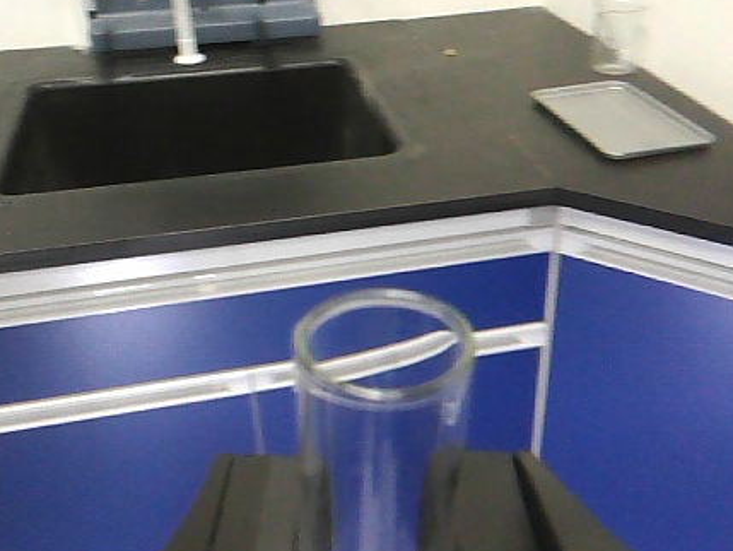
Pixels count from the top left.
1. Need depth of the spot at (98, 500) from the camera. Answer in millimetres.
1088 millimetres.
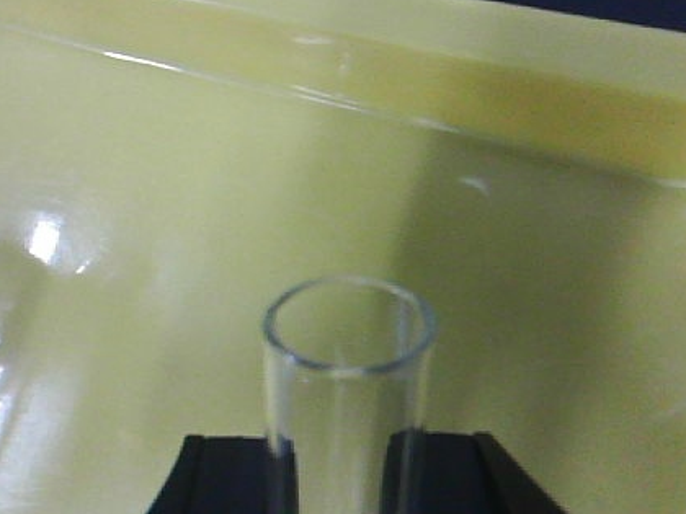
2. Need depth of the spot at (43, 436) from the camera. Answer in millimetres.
244 millimetres.
